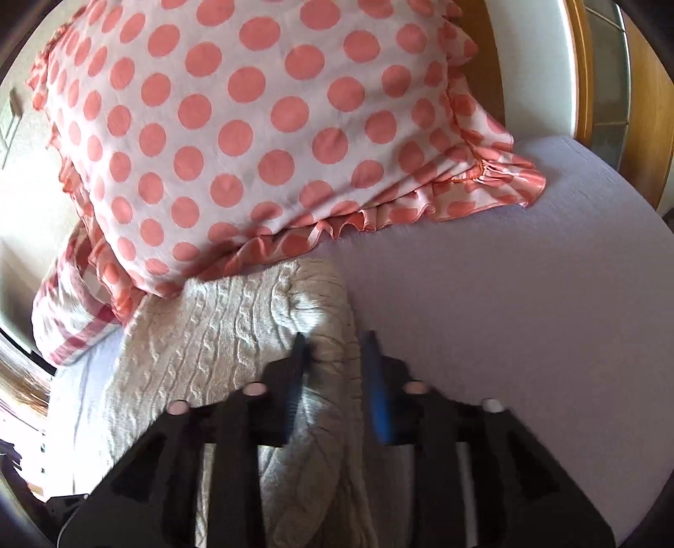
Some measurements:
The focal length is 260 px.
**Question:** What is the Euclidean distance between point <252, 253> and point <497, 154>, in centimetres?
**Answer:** Roughly 28 cm.

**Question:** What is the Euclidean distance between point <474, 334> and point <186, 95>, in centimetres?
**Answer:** Roughly 26 cm.

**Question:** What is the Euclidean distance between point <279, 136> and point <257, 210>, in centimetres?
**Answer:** Roughly 6 cm.

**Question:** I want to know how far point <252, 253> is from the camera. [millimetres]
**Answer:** Estimated at 251 mm.

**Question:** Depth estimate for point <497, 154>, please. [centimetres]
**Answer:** Somewhere near 21 cm.

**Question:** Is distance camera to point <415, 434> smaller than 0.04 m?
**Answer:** no

